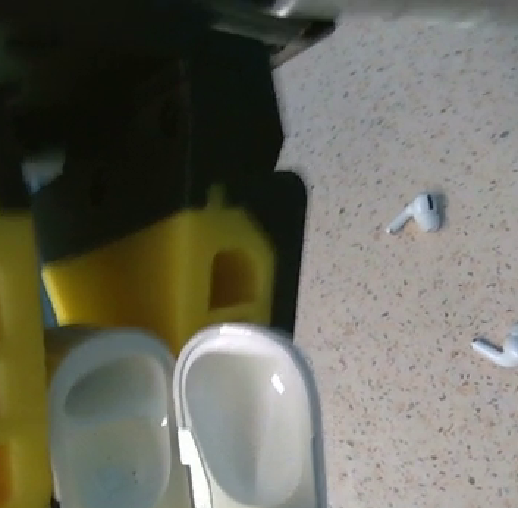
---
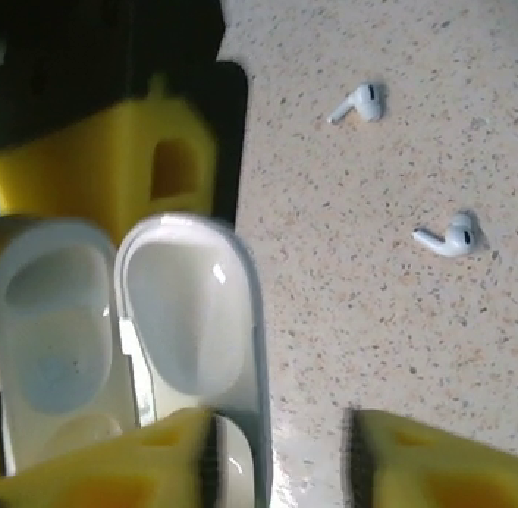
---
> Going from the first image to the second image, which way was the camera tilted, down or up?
down
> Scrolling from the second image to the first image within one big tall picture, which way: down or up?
up
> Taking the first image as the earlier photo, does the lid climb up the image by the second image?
yes
